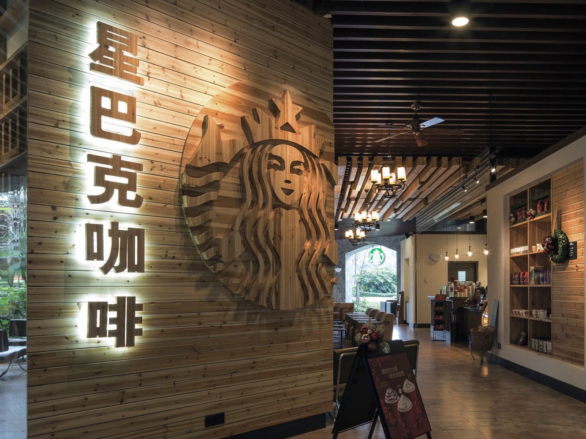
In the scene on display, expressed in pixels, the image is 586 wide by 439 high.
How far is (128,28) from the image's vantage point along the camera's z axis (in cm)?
402

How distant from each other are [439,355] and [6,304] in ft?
31.6

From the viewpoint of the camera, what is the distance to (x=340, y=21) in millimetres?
5762

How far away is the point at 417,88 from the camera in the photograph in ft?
24.9

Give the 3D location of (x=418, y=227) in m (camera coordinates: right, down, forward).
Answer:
(4.49, 0.29, 18.81)

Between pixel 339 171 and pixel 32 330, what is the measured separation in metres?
8.56

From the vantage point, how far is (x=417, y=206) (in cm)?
1560

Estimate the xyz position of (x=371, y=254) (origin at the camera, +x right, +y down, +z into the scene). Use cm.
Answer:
(412, 186, 2766)

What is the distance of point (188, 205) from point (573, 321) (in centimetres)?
567

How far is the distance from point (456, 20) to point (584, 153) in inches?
109

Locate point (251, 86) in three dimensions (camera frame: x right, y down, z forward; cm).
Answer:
(-39, -126, 494)

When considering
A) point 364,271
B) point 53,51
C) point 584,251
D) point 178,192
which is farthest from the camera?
point 364,271

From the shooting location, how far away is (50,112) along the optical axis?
3.53 meters

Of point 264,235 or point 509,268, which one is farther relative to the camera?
point 509,268

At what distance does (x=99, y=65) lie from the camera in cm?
375

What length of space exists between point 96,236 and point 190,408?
1.65 m

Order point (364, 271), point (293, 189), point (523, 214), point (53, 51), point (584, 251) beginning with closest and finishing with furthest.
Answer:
1. point (53, 51)
2. point (293, 189)
3. point (584, 251)
4. point (523, 214)
5. point (364, 271)

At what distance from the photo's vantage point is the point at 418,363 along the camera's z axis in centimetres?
1020

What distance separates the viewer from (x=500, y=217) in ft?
31.8

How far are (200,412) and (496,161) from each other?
8464mm

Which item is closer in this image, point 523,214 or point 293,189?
point 293,189

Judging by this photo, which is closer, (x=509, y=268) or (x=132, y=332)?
(x=132, y=332)

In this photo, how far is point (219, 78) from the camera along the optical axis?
4.72 m
